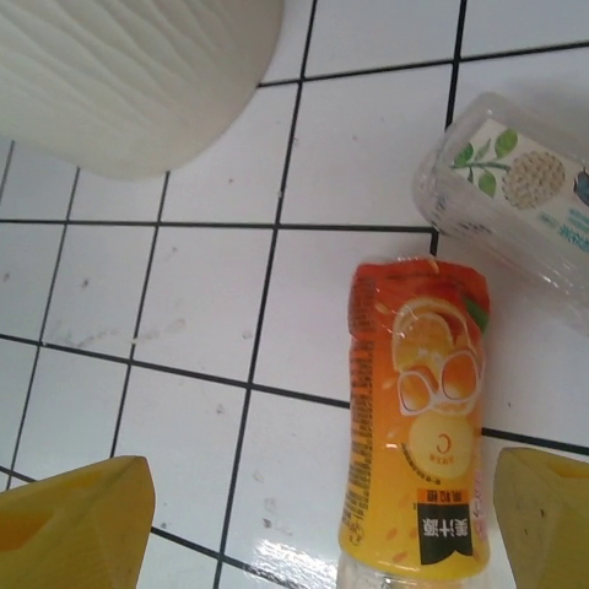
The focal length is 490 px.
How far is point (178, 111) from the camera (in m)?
0.301
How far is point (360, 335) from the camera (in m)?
0.212
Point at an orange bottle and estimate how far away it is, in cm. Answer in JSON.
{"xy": [412, 524], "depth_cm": 18.2}
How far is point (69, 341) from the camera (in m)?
0.366
